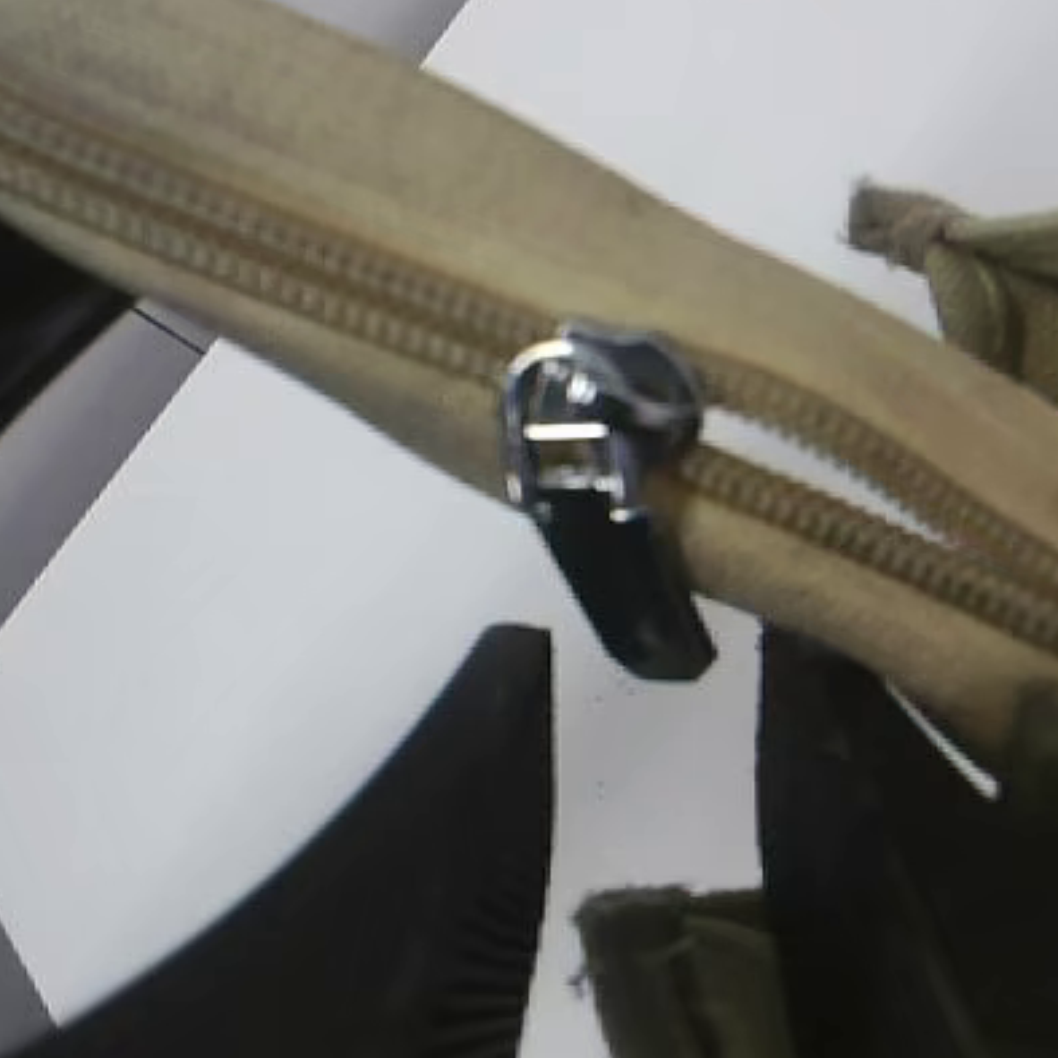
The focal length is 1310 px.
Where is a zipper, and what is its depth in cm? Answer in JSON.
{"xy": [122, 191], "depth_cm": 9.2}
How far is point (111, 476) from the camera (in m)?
0.567
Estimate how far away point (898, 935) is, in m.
0.072
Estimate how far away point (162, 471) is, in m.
0.503
